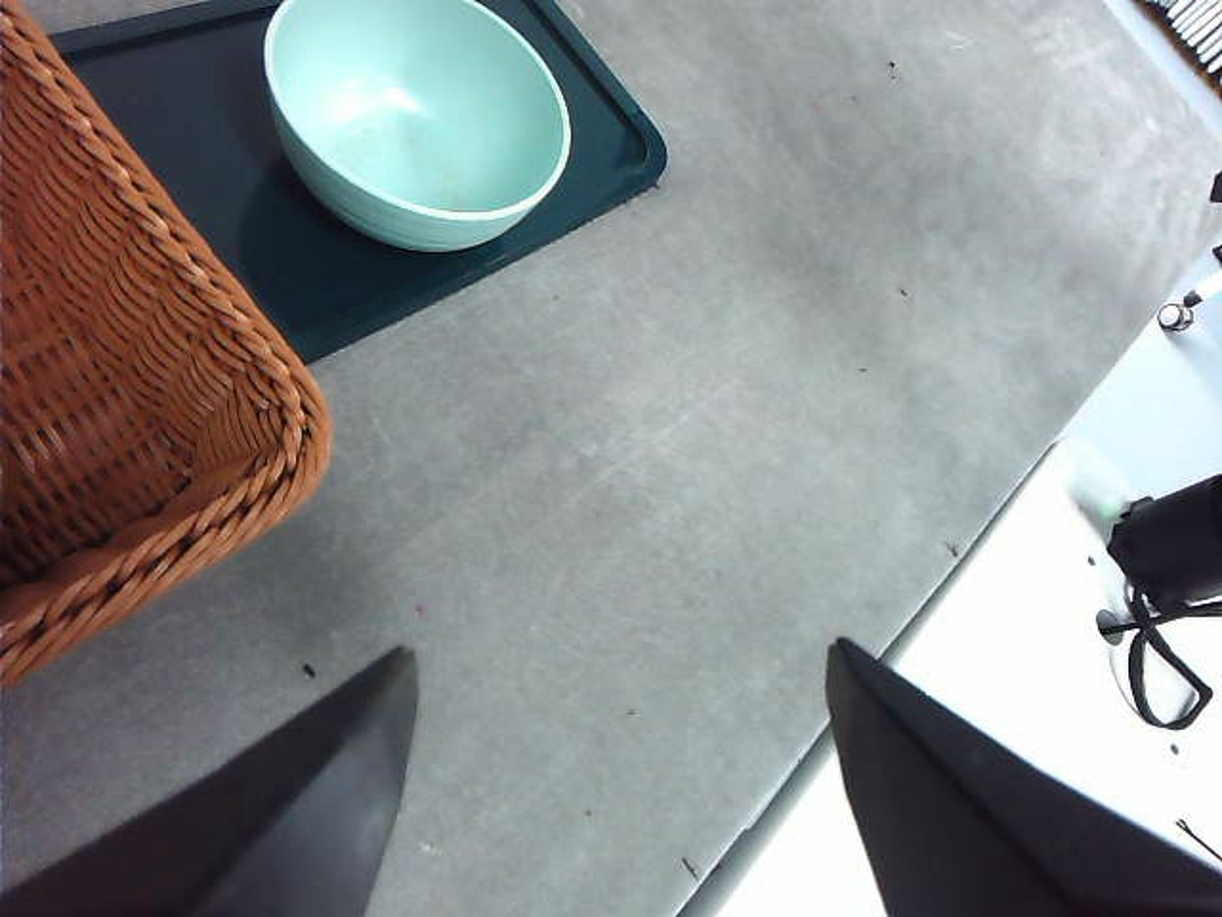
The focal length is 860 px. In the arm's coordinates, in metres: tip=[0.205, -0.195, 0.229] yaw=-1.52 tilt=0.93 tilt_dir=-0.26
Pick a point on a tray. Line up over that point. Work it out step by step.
Tray: at (176, 75)
Where the gripper would land: (397, 829)
Gap right in the image ≈ -0.129 m
Gap up in the image ≈ 0.283 m
Image right, in the arm's axes = (cos(yaw), sin(yaw)) = (cos(-1.52), sin(-1.52)) = (0.051, -0.999)
Image up, in the arm's axes = (-sin(yaw), cos(yaw)) = (0.999, 0.051)
Move = gap right × image right + gap up × image up = -0.129 × (0.051, -0.999) + 0.283 × (0.999, 0.051) = (0.276, 0.143) m
Target = tip + move = (0.205, -0.195) + (0.276, 0.143) = (0.481, -0.052) m
Length of the move = √(0.276² + 0.143²) = 0.311 m
Lined up before moving (within 0.02 m)? 0.311 ≥ 0.02, so no
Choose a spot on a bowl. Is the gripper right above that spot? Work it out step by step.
Bowl: at (422, 119)
Where the gripper would land: (397, 829)
Gap right in the image ≈ -0.029 m (as if seen from straight overhead; perspective puts the point's pixel right of the landing spot)
Gap up in the image ≈ 0.300 m
Image right, in the arm's axes = (cos(yaw), sin(yaw)) = (cos(-1.52), sin(-1.52)) = (0.051, -0.999)
Image up, in the arm's axes = (-sin(yaw), cos(yaw)) = (0.999, 0.051)
Move = gap right × image right + gap up × image up = -0.029 × (0.051, -0.999) + 0.300 × (0.999, 0.051) = (0.298, 0.044) m
Target = tip + move = (0.205, -0.195) + (0.298, 0.044) = (0.503, -0.151) m
Length of the move = √(0.298² + 0.044²) = 0.301 m
Lined up (within 0.02 m)? 0.301 ≥ 0.02, so no
